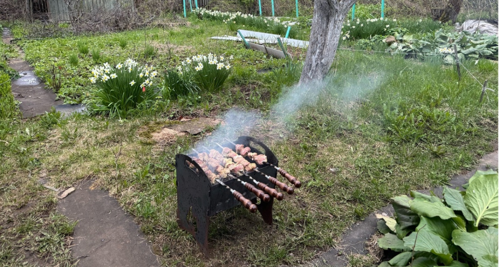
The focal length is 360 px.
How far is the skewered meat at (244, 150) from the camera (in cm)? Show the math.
Endpoints: (235, 149), (250, 149)
Physical size ≈ 11.4 cm
Apparent size = 250 − 235 = 15 px
Distance from the camera = focal length × physical size / apparent size = 360 × 11.4 / 15 = 273.6 cm
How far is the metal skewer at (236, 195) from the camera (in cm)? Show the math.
Endpoints: (217, 179), (256, 211)
Physical size ≈ 28.6 cm
Apparent size = √((256 − 217)² + (211 − 179)²) = 50 px
Distance from the camera = focal length × physical size / apparent size = 360 × 28.6 / 50 = 205.9 cm
